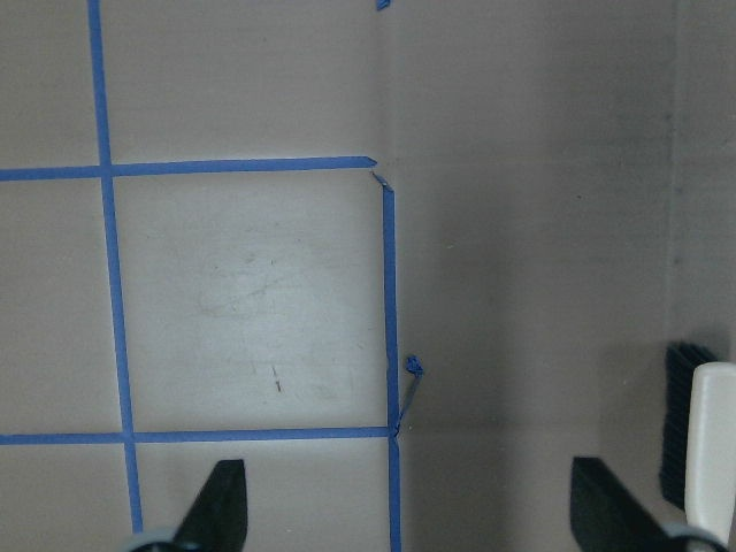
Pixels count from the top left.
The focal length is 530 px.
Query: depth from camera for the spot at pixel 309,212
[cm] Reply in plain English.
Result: In this image, the depth of the spot at pixel 309,212 is roughly 45.6 centimeters.
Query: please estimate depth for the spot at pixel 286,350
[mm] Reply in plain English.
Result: The spot at pixel 286,350 sits 471 millimeters from the camera.
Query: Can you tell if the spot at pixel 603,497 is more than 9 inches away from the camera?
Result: no
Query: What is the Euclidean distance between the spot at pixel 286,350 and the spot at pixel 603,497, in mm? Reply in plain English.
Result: distance from the spot at pixel 286,350 to the spot at pixel 603,497 is roughly 369 millimeters
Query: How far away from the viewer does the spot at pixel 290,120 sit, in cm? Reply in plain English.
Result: Seen from the camera, the spot at pixel 290,120 lies at a depth of 44.7 centimeters.
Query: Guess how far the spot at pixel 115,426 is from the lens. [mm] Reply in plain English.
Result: The depth of the spot at pixel 115,426 is 482 millimeters.
